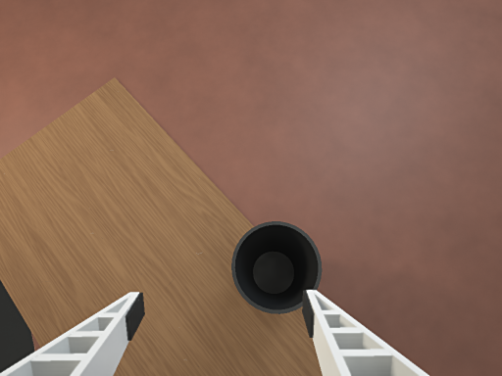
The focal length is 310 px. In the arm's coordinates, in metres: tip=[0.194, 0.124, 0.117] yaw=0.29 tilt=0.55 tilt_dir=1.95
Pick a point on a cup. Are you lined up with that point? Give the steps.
Cup: at (276, 266)
Going straight down, the gripper lands at: (243, 296)
Gap right in the picture ≈ 0.030 m
Gap up in the picture ≈ 0.030 m
Picture right, in the arm's axes = (cos(yaw), sin(yaw)) = (cos(0.29), sin(0.29)) = (0.958, 0.286)
Picture up, in the arm's axes = (-sin(yaw), cos(yaw)) = (-0.286, 0.958)
Move = gap right × picture right + gap up × picture up = 0.030 × (0.958, 0.286) + 0.030 × (-0.286, 0.958) = (0.020, 0.037) m
Target = tip + move = (0.194, 0.124) + (0.020, 0.037) = (0.214, 0.161) m
Distance to move = √(0.020² + 0.037²) = 0.042 m
Lined up (within 0.02 m)? 0.042 ≥ 0.02, so no
